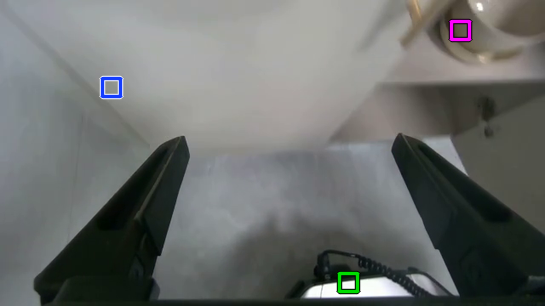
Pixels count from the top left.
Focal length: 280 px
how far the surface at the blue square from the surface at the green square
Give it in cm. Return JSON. {"estimate_cm": 48.6}
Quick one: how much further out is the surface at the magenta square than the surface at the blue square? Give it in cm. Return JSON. {"estimate_cm": 9.0}
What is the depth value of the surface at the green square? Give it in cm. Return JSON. {"estimate_cm": 49.8}
